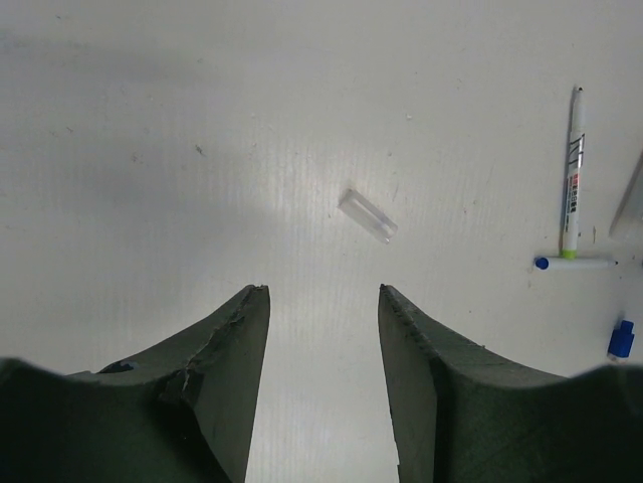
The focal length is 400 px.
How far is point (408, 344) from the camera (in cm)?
9.4
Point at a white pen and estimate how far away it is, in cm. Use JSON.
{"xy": [577, 133], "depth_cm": 29.5}
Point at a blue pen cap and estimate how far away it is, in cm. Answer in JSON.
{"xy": [621, 339], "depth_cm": 35.7}
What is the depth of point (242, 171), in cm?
23.7
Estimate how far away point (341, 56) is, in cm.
23.8
